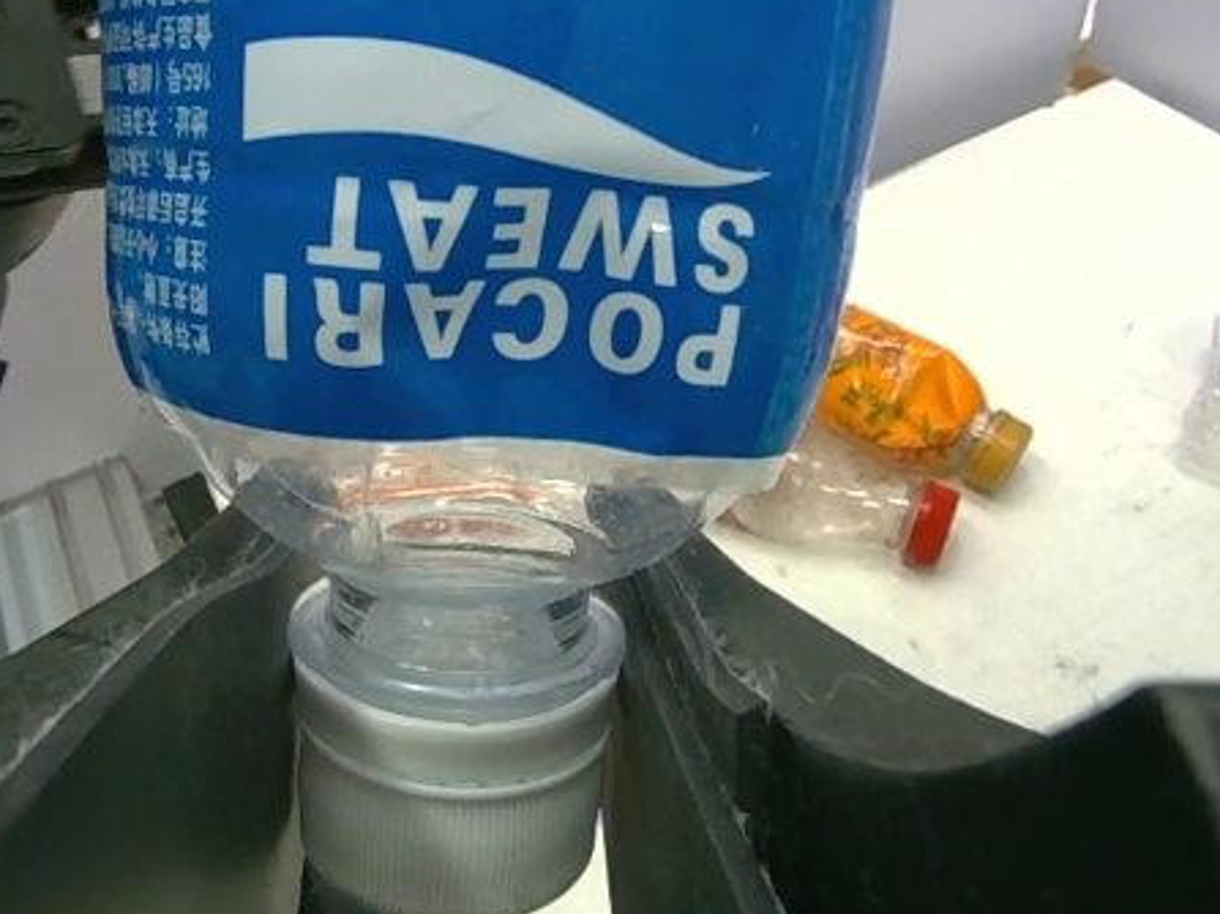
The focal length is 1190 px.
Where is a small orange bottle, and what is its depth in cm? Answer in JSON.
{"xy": [902, 399], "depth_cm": 60.9}
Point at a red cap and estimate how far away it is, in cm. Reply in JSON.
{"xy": [934, 503], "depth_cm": 56.7}
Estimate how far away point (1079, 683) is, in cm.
53.2
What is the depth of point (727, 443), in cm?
9.2
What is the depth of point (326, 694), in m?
0.105
